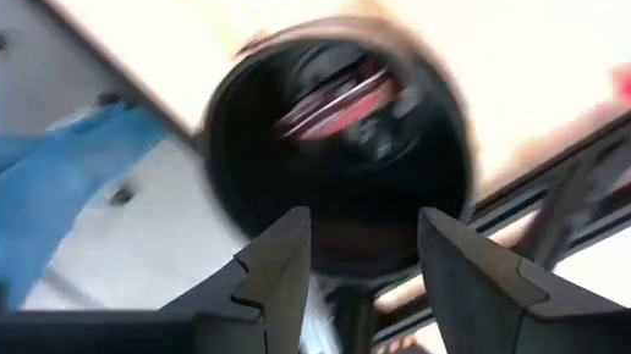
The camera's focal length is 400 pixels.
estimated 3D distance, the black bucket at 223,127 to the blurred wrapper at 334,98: 91 mm
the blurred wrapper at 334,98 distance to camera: 279 mm
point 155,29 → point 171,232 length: 1341 mm
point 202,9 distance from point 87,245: 1677 mm
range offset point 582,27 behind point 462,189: 41 mm
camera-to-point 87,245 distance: 1682 mm
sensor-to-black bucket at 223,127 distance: 220 mm
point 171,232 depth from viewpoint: 1543 mm
